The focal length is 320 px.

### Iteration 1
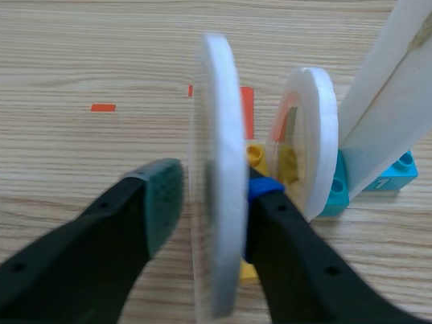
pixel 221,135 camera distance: 8.7 centimetres.
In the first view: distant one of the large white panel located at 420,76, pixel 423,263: Pixel 423,263.

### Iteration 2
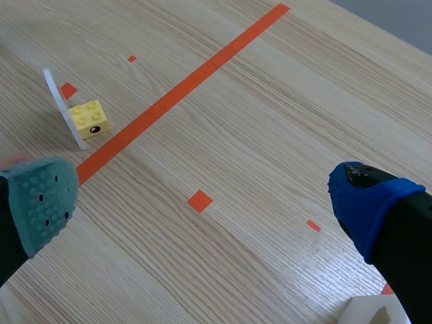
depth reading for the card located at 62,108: 32.7 centimetres.
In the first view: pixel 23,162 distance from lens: 19.1 centimetres.
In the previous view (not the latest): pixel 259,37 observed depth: 23.4 centimetres.
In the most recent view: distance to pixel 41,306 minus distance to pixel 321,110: -10.8 centimetres.
